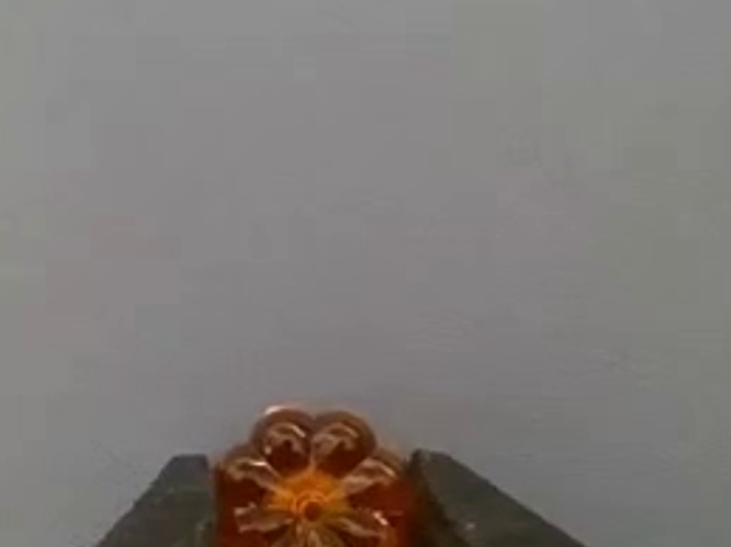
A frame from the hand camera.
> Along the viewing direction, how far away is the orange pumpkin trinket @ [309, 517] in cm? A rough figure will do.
The camera is 10 cm from the orange pumpkin trinket @ [309, 517].
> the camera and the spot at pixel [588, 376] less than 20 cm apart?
yes
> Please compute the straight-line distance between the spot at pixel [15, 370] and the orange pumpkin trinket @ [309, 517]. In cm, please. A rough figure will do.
roughly 4 cm
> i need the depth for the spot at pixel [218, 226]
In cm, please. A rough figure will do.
Roughly 11 cm.
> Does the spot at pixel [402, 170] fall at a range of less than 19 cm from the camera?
yes
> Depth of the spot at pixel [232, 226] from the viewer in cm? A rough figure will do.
11 cm from the camera.
